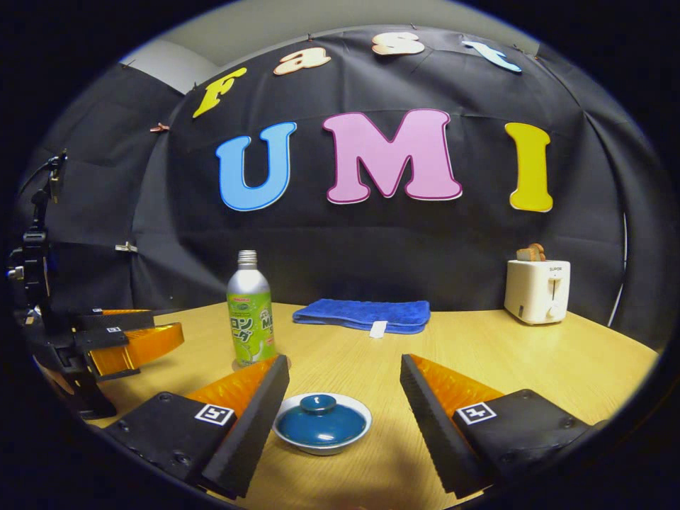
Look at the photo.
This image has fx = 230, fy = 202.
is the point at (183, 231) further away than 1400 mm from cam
No
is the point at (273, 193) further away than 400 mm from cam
Yes
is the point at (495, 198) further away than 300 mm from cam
Yes
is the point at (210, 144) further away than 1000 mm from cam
No
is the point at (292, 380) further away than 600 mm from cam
No
